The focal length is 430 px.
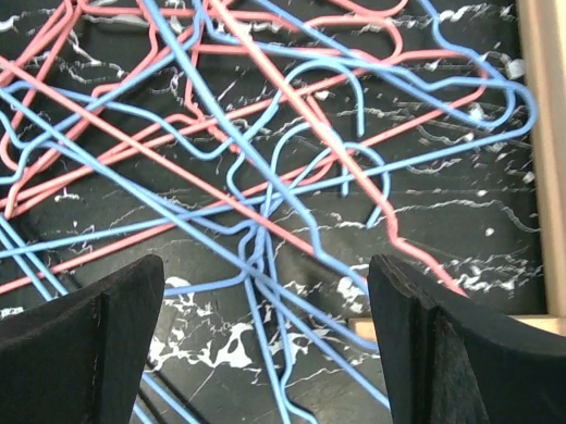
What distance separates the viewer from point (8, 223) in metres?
0.262

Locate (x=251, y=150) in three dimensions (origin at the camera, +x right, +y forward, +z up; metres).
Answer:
(-0.020, 0.274, 0.039)

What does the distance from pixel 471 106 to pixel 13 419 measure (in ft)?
1.013

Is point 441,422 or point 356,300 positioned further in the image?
point 356,300

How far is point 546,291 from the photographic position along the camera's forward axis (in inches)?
10.85

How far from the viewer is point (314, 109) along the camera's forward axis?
0.959ft

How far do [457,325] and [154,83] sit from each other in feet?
0.888

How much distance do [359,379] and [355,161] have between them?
141mm

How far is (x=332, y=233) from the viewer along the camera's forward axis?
0.925ft

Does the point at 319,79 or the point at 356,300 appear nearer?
the point at 356,300

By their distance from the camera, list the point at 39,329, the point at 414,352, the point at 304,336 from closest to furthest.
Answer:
1. the point at 39,329
2. the point at 414,352
3. the point at 304,336

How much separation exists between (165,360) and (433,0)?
12.26 inches

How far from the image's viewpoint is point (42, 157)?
27.1 cm

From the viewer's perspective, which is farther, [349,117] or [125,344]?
[349,117]

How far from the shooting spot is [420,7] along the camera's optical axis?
30.9 centimetres

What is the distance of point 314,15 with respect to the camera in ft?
1.007

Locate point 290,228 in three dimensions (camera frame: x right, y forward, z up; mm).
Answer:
(5, 282, -11)

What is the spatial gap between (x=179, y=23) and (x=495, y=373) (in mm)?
307

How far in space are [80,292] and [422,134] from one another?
0.251 m

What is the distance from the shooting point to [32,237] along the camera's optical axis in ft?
0.915

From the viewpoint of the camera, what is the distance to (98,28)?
302mm

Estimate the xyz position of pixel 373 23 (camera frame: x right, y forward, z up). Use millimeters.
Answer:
(65, 304, 135)

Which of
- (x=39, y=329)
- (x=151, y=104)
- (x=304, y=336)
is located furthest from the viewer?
(x=151, y=104)
